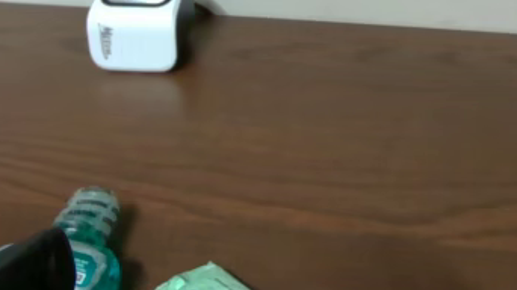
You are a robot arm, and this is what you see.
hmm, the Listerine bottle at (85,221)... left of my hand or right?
Left, no doubt.

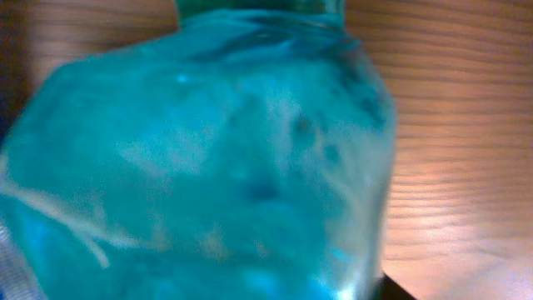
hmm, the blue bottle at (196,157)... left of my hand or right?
Left, no doubt.

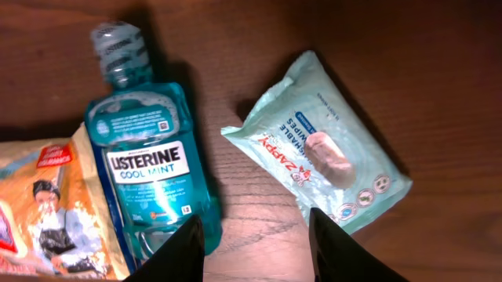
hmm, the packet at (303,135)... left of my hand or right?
Right, no doubt.

